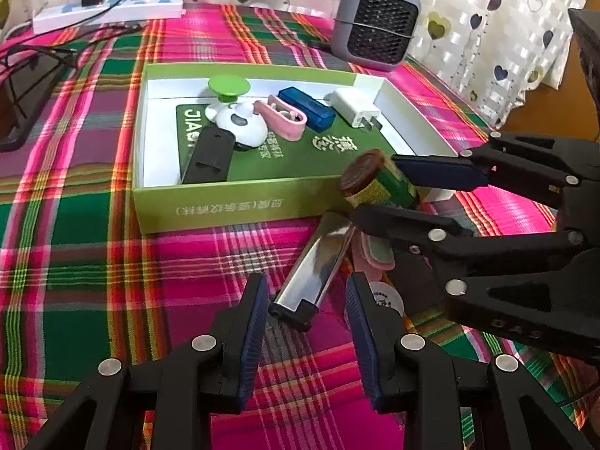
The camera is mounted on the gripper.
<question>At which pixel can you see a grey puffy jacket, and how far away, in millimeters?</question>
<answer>I'd need a view that shows the grey puffy jacket, and this one doesn't.</answer>
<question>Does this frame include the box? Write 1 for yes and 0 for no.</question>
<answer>1</answer>
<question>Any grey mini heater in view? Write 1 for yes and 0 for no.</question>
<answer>1</answer>
